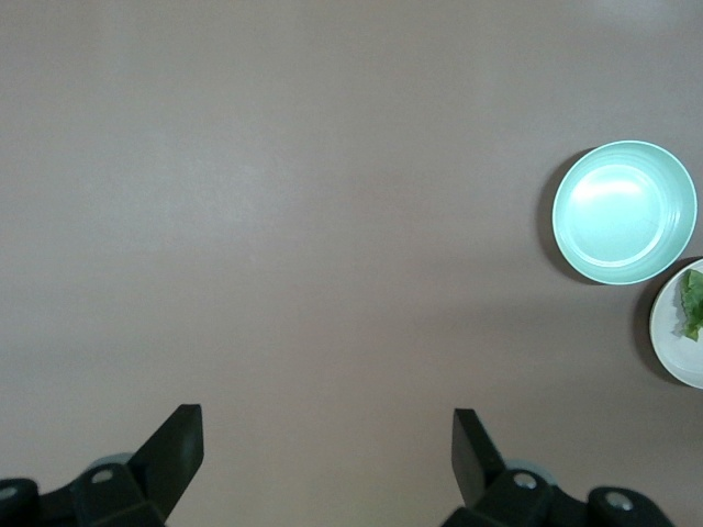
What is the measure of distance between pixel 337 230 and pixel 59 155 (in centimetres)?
41.7

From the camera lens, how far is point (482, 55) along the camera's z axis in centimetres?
58.6

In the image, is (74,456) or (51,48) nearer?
(51,48)

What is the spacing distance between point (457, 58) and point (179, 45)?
1.273ft

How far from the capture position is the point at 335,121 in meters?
0.600

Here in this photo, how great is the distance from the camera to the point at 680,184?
58.2 cm

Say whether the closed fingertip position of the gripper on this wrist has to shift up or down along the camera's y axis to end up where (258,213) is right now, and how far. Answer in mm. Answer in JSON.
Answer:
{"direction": "up", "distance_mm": 142}

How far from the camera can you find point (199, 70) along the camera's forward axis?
594 millimetres

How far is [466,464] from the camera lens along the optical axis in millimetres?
131

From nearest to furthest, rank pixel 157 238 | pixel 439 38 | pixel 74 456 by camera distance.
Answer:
pixel 439 38
pixel 157 238
pixel 74 456

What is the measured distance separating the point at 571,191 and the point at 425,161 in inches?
8.21

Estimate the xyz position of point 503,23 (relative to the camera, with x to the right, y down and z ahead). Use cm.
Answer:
(20.4, -33.7, 58.1)

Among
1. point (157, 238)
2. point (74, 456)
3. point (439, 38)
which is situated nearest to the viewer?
point (439, 38)

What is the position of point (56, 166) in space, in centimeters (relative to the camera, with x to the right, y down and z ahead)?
(-43.4, -14.8, 61.3)

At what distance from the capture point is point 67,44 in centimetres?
59.2

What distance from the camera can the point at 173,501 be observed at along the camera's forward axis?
0.125 m

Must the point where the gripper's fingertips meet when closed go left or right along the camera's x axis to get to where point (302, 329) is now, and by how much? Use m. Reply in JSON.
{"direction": "left", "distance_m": 0.068}

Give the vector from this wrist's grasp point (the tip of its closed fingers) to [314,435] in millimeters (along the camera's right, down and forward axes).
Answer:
(-52, 196, 493)

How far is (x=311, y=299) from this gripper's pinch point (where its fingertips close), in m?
0.471

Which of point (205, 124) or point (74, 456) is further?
point (74, 456)

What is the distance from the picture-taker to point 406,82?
0.592 metres

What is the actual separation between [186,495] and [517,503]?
0.723 metres

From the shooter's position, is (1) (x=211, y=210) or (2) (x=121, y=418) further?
(2) (x=121, y=418)

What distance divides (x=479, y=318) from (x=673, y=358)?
28.6cm

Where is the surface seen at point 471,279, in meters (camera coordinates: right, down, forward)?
(0.171, 0.016, 0.624)

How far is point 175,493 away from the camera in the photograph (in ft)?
0.421

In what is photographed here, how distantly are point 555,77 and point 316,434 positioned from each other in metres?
0.626
